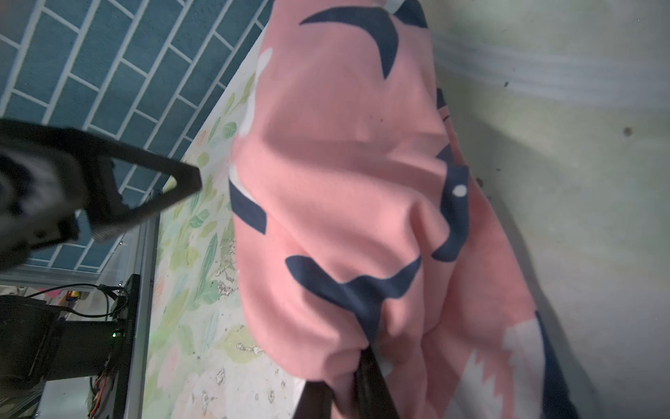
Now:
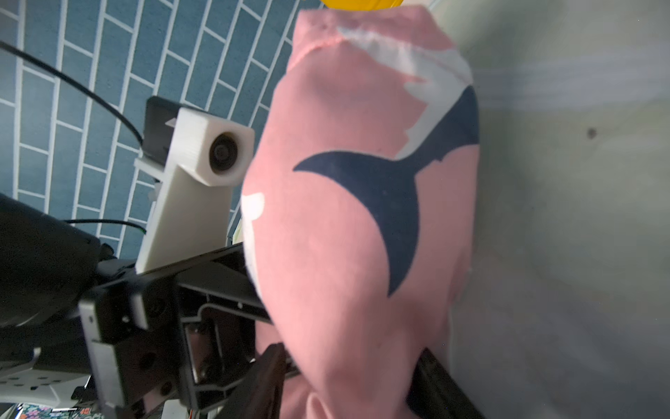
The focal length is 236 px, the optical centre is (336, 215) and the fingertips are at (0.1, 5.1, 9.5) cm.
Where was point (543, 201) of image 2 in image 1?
[577, 185]
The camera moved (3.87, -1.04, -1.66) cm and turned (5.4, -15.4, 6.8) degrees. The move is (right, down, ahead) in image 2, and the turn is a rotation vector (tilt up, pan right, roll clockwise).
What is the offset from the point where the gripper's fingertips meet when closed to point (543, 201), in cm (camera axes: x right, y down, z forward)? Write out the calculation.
Same point in image 1: (577, 185)
Lens distortion: small
Corrected for the turn = (577, 185) rotated by (-5.4, 15.4, -6.8) degrees = (747, 155)
Disparity in x = 747 - 543 = 204 px
Pixels from centre = 747 - 336 = 411 px
Depth = (focal length * move right - pixels from centre * move ahead) / disparity = (236 * 3.87 - 411 * (-1.66)) / 204 = (913.32 - (-682.26)) / 204 = 1595.58 / 204 = 7.8 cm
Right of the camera = (x - centre x) * depth / focal length = (543 - 336) * 7.8 / 236 = 6.8 cm
Down from the camera = (y - centre y) * depth / focal length = (201 - 215) * 7.8 / 236 = -0.5 cm
Offset = (right, down, depth) - fingertips = (6.8, -0.5, 7.8) - (0.1, 5.1, 9.5) = (6.7, -5.6, -1.7) cm
Is that point where the fingertips would close? no
